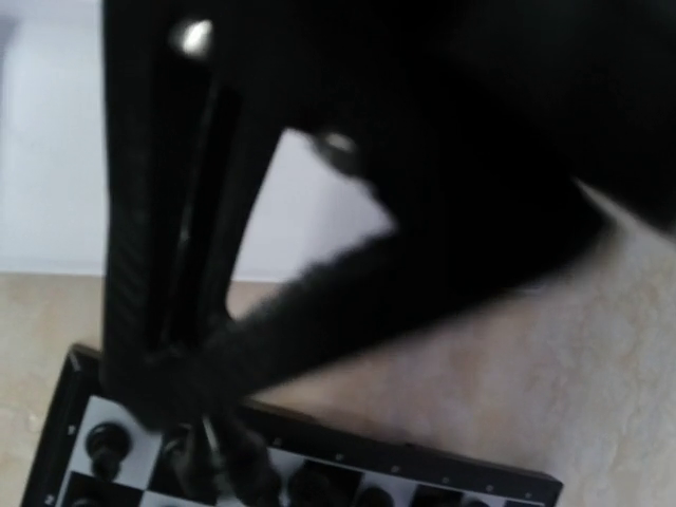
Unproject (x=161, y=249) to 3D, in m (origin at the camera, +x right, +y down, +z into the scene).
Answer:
(-0.026, -0.001, 0.079)

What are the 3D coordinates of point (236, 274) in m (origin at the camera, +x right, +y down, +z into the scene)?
(-0.042, 0.009, 0.233)

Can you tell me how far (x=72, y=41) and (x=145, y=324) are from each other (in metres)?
0.175

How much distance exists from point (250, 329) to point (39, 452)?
17.6 cm

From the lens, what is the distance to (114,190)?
0.234 ft

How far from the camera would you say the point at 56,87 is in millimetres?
201

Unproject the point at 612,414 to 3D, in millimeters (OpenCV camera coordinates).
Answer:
(187, 108, 330)

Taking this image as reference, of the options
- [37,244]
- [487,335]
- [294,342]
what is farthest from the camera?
[487,335]

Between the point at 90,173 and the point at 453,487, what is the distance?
230 millimetres

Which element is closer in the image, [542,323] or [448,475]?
[448,475]

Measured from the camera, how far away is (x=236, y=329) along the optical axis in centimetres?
7.1

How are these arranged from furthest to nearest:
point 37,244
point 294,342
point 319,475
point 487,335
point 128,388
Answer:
point 487,335
point 319,475
point 37,244
point 128,388
point 294,342

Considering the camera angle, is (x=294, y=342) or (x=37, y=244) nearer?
(x=294, y=342)

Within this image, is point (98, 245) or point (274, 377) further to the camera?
point (98, 245)

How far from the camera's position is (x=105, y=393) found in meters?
0.199

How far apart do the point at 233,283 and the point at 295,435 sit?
7.2cm

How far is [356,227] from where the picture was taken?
0.253 m

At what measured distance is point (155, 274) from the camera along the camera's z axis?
8.0 centimetres

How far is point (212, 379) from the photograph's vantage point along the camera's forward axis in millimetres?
75

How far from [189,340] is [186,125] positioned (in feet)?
0.143

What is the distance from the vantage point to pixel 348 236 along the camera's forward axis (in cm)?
25.2

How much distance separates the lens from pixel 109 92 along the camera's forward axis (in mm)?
64
